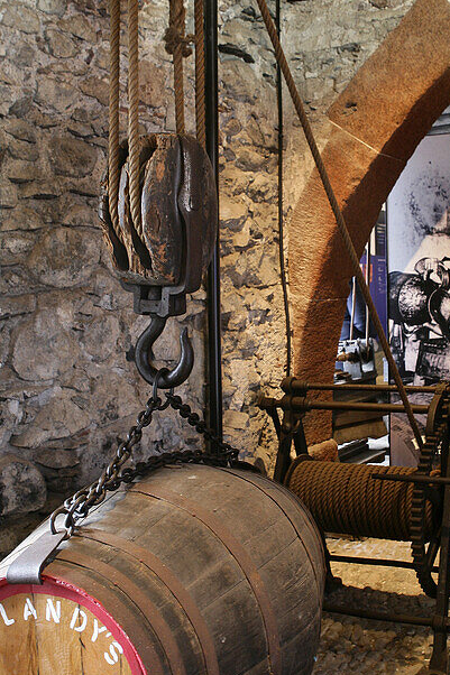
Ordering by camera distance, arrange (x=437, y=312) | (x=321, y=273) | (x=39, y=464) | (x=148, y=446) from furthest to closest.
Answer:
1. (x=437, y=312)
2. (x=321, y=273)
3. (x=148, y=446)
4. (x=39, y=464)

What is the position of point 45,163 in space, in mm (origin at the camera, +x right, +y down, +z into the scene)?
(-559, -549, 2365)

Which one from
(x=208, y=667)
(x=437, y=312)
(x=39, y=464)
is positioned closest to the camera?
(x=208, y=667)

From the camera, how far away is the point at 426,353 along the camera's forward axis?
13.4 feet

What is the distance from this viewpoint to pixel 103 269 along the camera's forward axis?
2547 millimetres

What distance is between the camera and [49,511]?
2411 millimetres

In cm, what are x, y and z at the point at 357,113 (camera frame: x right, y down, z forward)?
(58, -98, 318)

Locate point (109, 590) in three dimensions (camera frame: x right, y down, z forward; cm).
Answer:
(-21, 47, 146)

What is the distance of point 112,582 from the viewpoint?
4.86 ft

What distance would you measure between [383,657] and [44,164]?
2005mm

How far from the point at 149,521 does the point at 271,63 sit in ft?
7.67

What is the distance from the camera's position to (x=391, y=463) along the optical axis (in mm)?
4248

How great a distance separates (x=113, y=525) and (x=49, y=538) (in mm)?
131

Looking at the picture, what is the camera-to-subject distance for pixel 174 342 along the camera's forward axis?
291cm

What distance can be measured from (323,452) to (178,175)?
213cm

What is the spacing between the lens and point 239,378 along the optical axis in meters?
3.21

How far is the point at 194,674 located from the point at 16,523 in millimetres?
978

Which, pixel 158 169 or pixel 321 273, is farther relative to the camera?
pixel 321 273

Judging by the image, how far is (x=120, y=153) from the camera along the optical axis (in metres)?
1.84

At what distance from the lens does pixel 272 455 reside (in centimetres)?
342

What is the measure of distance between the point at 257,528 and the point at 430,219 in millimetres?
2716

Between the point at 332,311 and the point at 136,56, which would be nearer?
the point at 136,56

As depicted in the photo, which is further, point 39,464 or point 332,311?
point 332,311
